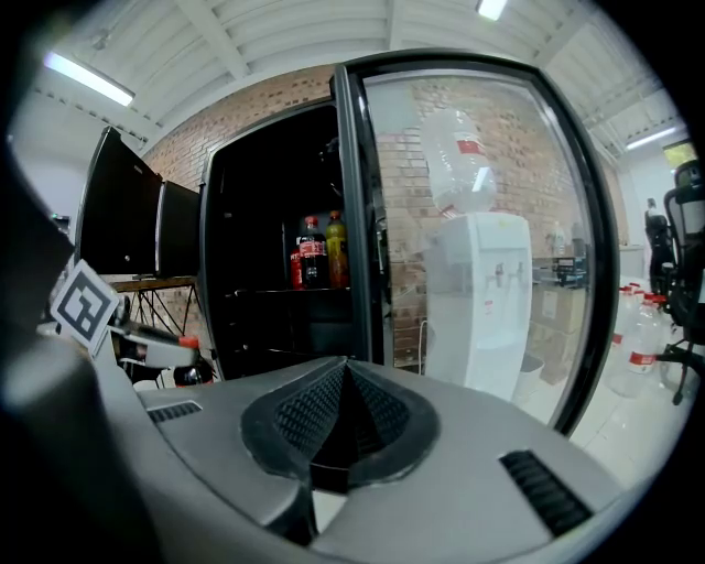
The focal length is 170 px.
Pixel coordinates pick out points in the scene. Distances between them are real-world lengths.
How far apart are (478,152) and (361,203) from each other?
2.189 ft

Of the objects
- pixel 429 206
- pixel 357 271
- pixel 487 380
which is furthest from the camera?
pixel 429 206

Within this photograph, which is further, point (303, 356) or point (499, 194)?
point (499, 194)

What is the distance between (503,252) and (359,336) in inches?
21.19

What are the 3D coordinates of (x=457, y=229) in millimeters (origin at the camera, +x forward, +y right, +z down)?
(466, 333, -154)

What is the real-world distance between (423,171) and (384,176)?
0.241 metres

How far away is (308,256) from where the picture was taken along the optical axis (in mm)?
353

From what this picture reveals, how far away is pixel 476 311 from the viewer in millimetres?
428

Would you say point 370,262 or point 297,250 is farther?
point 297,250

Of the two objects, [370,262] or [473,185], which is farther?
[473,185]

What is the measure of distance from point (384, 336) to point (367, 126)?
0.278m

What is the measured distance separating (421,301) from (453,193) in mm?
585

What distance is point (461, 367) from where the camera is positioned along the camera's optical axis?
0.472 m

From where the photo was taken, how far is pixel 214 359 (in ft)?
0.983

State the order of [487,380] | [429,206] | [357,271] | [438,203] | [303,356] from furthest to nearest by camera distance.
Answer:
1. [429,206]
2. [438,203]
3. [487,380]
4. [303,356]
5. [357,271]

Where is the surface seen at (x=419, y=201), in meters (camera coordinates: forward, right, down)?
(0.875, 0.385, -0.447)

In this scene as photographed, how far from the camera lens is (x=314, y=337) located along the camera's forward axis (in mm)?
601

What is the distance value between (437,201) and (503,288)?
0.412 meters

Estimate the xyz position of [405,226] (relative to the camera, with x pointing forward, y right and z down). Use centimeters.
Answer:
(89.4, 30.1, -29.3)

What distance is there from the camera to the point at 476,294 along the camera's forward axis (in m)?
0.425

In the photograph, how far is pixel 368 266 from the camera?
17.1 centimetres

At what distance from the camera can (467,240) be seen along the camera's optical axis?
1.401 ft

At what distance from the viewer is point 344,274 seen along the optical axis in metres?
0.481
